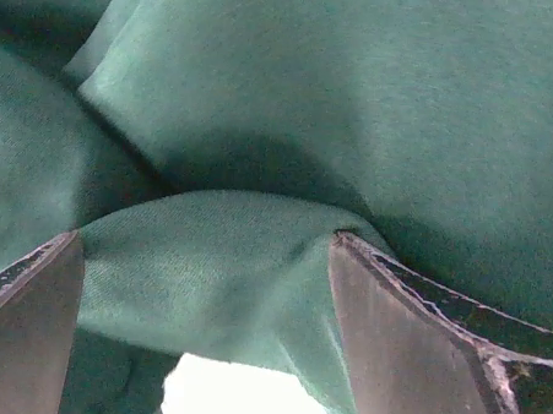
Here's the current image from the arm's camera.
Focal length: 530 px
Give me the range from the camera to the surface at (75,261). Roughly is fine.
13 centimetres

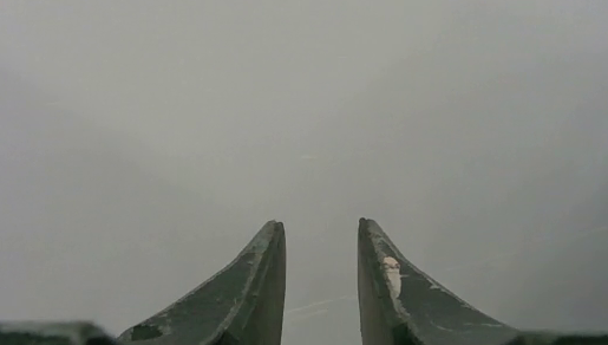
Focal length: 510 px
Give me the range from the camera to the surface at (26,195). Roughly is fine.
40 centimetres

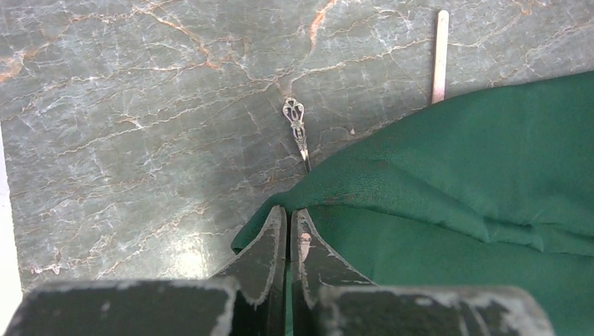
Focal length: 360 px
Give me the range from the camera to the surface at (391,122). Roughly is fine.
37 centimetres

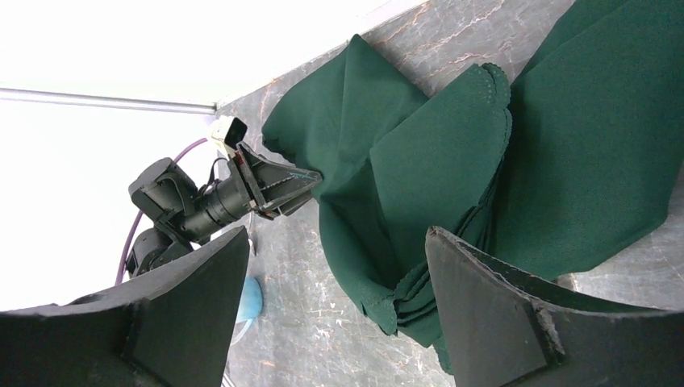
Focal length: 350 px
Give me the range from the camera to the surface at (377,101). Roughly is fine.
35 centimetres

